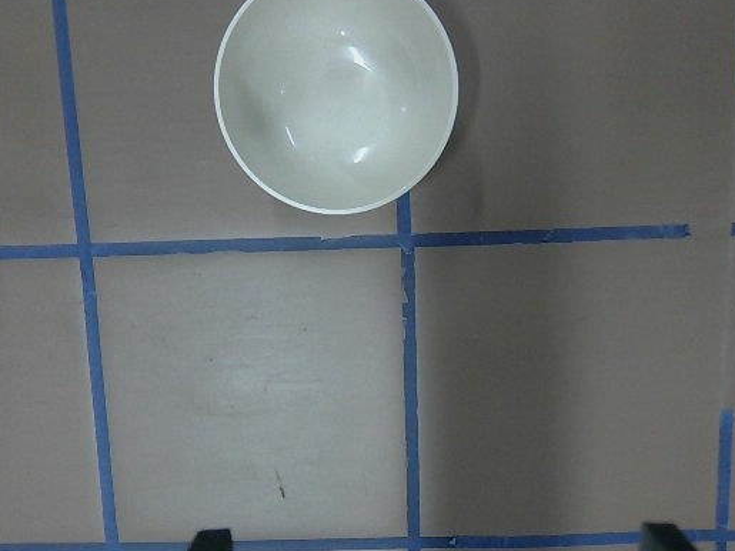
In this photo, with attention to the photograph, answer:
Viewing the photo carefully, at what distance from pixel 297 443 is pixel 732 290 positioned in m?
0.347

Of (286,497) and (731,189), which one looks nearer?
(731,189)

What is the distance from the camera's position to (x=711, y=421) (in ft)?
1.629

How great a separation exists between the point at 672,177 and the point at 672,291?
0.274 ft

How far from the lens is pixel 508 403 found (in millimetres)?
501

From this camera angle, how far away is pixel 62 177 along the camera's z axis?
1.619ft

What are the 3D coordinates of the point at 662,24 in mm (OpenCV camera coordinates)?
(206, -175, 465)

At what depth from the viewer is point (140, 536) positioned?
52.5 centimetres

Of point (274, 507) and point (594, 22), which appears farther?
point (274, 507)

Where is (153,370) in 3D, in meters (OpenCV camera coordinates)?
(-0.164, 0.073, 0.508)

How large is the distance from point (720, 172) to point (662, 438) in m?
0.203

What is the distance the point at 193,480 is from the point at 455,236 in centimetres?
27.9

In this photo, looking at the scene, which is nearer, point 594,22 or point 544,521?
point 594,22

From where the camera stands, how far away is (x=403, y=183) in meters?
0.436

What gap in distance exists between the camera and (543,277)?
0.489 meters

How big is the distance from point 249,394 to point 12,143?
0.252 metres

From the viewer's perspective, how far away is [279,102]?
0.472 m

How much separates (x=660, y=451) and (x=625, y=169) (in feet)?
0.713

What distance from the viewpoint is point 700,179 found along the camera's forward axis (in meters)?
0.476

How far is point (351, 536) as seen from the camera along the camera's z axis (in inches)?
20.40

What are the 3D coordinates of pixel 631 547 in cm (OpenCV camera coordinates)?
(20.9, 21.5, 51.1)
